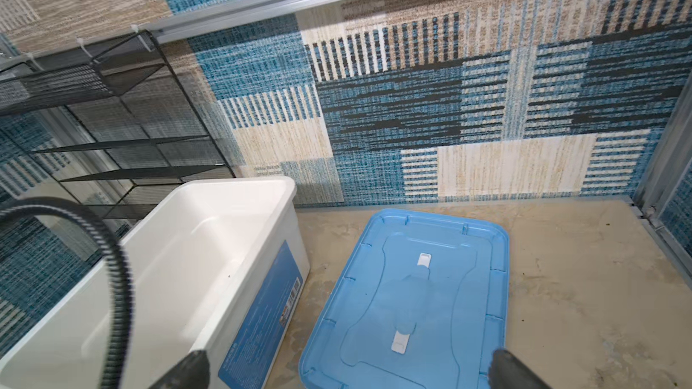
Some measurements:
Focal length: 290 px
### How far is the lid at column 406, row 336 displaced sideways from the gripper fingers? [cm]
Right 8 cm.

### Tool tip moves 50 cm along its heading. Still short of the lid at column 406, row 336 afterwards? Yes or no?
No.

